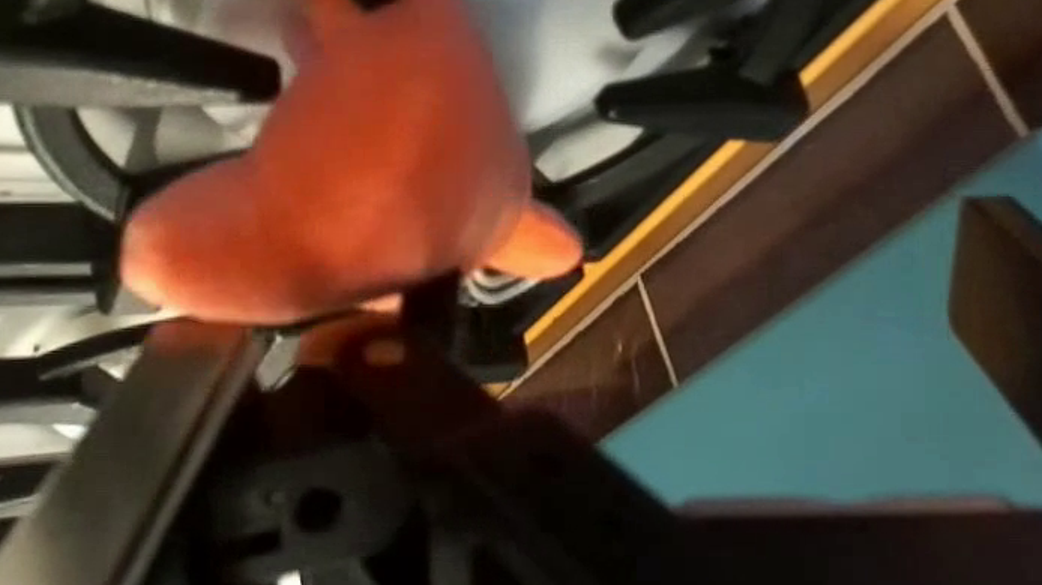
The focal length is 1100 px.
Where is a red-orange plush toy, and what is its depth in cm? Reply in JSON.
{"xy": [370, 198], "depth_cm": 12.4}
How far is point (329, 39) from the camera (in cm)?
13.0
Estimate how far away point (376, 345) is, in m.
0.12
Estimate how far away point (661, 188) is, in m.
0.21
